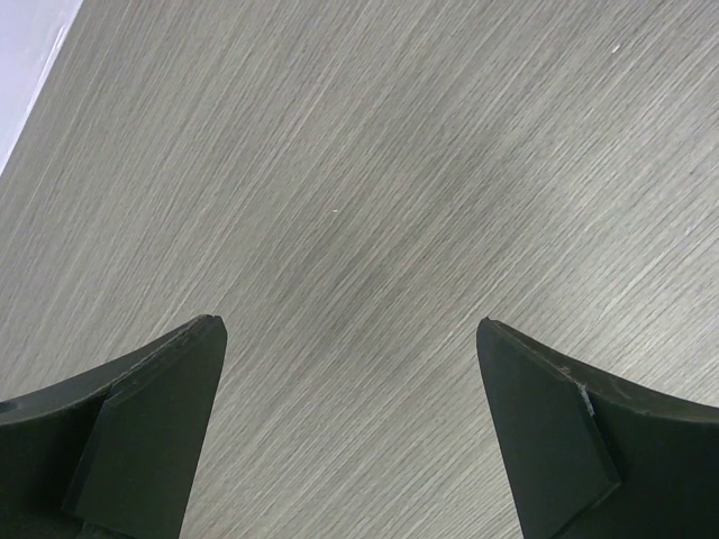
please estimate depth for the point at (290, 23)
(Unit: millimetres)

281 mm.

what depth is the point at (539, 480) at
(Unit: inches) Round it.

4 in.

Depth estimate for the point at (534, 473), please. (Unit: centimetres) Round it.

10 cm.

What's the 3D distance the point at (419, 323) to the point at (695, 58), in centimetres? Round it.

20 cm.

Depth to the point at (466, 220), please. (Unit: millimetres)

256 mm.

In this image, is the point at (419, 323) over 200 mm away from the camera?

Yes.

